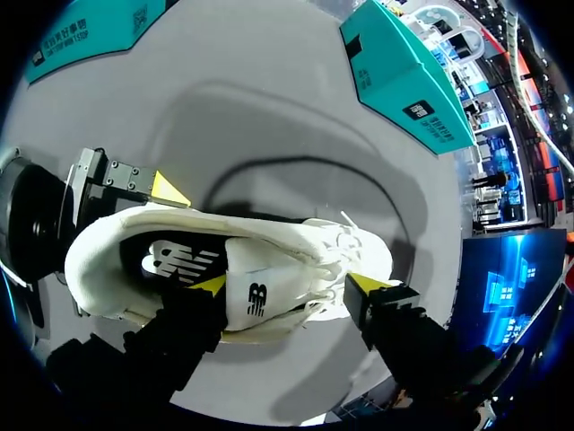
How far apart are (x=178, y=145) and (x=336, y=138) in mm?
204

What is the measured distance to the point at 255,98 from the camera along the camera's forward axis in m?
0.205

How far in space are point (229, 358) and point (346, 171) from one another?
0.285 m

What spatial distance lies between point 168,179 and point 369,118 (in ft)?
1.066

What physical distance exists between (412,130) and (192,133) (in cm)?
43.2

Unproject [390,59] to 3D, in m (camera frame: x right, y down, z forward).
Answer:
(0.166, -0.241, 0.207)

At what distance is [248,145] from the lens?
0.647 ft

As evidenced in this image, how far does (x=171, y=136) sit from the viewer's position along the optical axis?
16.1cm

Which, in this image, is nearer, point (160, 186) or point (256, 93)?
point (160, 186)

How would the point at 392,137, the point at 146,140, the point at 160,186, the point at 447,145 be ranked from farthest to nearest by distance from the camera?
the point at 447,145, the point at 392,137, the point at 146,140, the point at 160,186

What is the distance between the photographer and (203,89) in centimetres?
17.7

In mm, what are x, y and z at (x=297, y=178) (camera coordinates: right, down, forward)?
(9, -34, 219)

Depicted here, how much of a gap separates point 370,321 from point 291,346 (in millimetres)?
171

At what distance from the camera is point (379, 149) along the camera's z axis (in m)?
0.297

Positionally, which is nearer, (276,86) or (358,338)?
(276,86)

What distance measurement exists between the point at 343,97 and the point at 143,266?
34.6 centimetres

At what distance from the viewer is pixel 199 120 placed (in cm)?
17.5

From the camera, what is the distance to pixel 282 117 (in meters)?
0.219

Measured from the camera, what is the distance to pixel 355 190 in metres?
0.258

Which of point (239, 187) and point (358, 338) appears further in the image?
point (358, 338)

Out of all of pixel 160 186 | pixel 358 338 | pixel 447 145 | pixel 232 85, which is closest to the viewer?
pixel 160 186

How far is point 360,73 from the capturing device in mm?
278

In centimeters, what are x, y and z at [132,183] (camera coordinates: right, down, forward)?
(-12.1, -1.8, 10.9)
